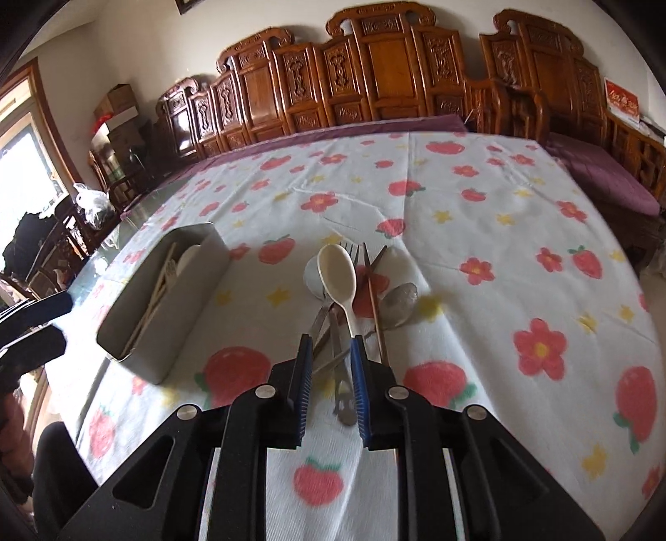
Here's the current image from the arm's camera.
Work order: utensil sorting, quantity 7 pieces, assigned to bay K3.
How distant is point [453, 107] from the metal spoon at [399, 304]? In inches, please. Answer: 45in or so.
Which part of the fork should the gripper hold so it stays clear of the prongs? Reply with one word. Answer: Handle
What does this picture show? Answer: A two-jawed gripper faces a pile of cutlery on a table with a strawberry-patterned cloth, with a grey container to the left and carved wooden seats behind.
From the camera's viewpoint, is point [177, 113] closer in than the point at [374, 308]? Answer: No.
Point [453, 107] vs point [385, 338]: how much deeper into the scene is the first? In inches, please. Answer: Estimated 26in.
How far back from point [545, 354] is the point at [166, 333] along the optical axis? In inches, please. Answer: Just about 3in.
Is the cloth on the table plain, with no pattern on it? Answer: No, it is printed with strawberries, flowers and stars.
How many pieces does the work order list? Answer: 7 pieces
